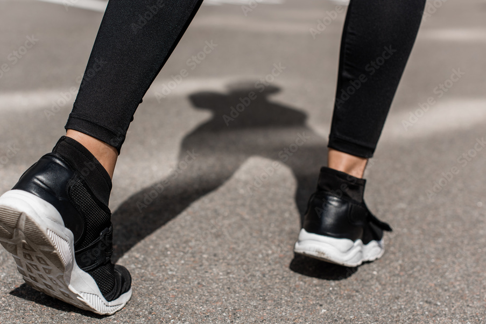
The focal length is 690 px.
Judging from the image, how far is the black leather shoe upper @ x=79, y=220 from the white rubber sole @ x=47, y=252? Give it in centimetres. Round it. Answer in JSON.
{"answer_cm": 6}
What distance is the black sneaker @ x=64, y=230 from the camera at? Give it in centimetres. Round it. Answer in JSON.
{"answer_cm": 83}
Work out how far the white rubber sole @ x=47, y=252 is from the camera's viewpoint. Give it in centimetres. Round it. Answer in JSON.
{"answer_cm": 82}
